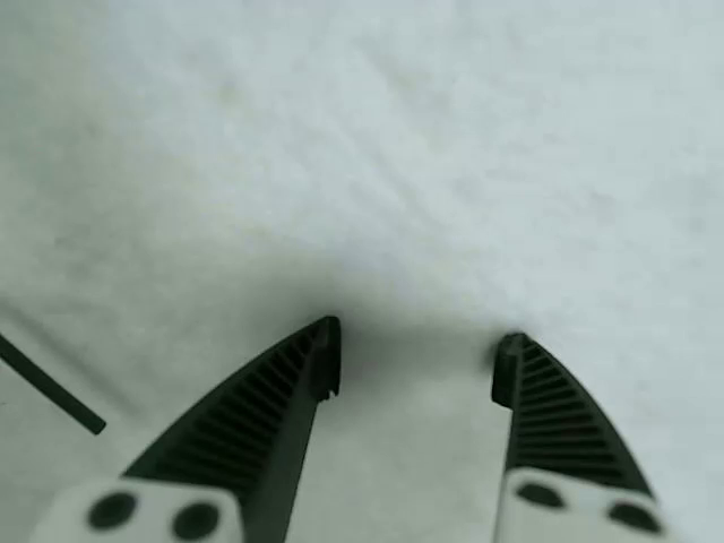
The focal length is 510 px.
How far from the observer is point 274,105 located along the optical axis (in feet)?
0.327

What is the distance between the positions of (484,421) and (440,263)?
1.89 inches

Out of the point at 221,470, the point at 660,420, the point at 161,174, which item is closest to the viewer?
the point at 221,470

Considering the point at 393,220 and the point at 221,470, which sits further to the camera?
the point at 393,220

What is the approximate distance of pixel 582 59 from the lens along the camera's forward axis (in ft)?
0.309

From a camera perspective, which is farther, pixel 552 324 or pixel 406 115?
pixel 552 324

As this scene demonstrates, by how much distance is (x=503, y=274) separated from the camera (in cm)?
11.5

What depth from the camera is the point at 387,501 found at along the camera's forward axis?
5.93 inches

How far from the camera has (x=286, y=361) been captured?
10.8 centimetres

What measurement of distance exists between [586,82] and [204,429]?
0.309 feet

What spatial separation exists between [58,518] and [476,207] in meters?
0.089

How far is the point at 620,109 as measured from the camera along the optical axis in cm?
9.8

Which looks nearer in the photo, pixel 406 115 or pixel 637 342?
pixel 406 115

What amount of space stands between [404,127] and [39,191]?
78mm

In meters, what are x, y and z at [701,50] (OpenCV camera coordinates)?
(0.063, -0.039, 0.093)

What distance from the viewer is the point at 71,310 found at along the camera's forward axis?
12.4 cm

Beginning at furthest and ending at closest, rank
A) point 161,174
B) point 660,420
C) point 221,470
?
point 660,420
point 161,174
point 221,470

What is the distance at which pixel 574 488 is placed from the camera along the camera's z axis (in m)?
0.074

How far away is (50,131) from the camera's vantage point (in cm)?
10.4

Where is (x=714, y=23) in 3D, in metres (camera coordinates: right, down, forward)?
(0.064, -0.043, 0.091)

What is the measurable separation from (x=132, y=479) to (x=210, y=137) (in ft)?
0.208

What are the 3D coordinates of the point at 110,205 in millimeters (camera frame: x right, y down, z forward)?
(-53, -13, 111)

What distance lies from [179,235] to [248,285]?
0.019 m
